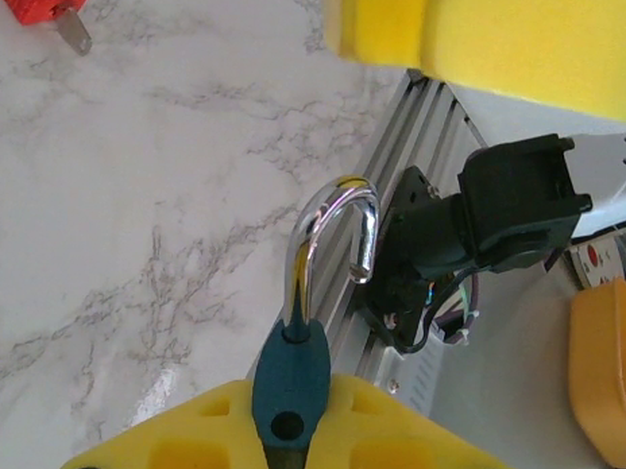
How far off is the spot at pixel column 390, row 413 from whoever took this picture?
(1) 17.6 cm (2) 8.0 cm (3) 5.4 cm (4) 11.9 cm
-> 2
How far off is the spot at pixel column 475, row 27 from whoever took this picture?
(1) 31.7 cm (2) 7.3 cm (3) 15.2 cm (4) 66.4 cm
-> 2
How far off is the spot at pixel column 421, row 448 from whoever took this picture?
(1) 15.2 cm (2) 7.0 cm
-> 2
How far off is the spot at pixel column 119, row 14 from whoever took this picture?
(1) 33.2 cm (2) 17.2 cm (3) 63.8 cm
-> 1
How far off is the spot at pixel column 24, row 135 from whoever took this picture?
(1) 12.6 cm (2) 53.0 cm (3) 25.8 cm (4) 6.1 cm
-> 3
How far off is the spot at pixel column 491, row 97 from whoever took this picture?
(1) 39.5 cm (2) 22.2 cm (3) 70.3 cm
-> 3
